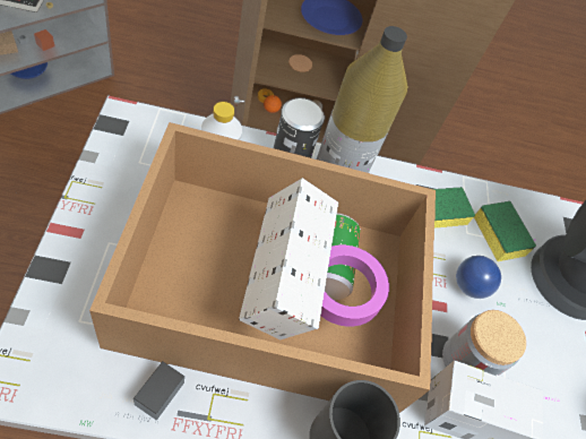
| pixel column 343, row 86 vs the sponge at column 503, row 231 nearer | Pixel column 343, row 86 |
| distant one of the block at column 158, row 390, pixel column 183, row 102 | Pixel column 183, row 102 |
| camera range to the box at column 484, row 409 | 692 mm |
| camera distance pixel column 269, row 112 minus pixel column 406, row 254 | 1444 mm |
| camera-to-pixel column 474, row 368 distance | 719 mm |
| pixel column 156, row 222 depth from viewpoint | 831 mm |
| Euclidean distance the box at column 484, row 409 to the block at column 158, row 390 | 400 mm |
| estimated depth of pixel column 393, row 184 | 815 mm |
